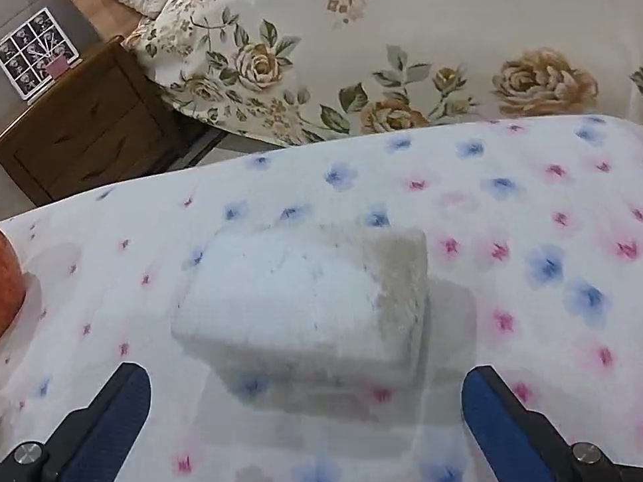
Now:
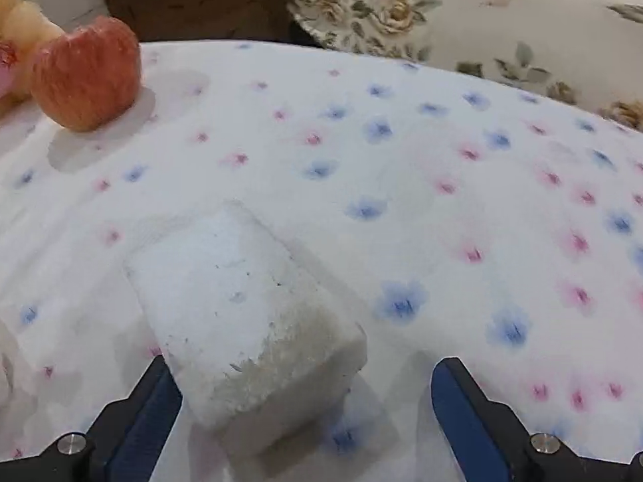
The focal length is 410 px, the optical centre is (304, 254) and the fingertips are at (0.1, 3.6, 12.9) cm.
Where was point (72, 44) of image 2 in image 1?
out of view
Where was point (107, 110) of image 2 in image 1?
[1, 317]
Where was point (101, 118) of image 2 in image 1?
[0, 325]
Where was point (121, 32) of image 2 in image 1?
out of view
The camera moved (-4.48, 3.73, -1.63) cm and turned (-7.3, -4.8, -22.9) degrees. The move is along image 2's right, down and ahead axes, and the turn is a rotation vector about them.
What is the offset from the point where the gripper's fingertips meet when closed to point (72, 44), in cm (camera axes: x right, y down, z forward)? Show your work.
Match in image 1: out of view, so can't triangulate
Estimated depth ≈ 21.6 cm
Right of the camera ≈ -15.5 cm
Down from the camera ≈ -14.0 cm
From the fingertips = (right, down, depth) − fingertips = (-15.5, -14.0, 21.6) − (0.1, 3.6, 12.9) = (-15.6, -17.6, 8.7) cm
Would closing now pinch that exact spot? no
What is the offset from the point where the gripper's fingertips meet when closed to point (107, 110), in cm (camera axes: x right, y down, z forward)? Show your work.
Match in image 1: (1, 317)
Lens distortion: too large to triangulate
Estimated depth ≈ 26.0 cm
Right of the camera ≈ -14.2 cm
Down from the camera ≈ -10.4 cm
From the fingertips = (right, down, depth) − fingertips = (-14.2, -10.4, 26.0) − (0.1, 3.6, 12.9) = (-14.3, -14.0, 13.1) cm
Would closing now pinch that exact spot? no
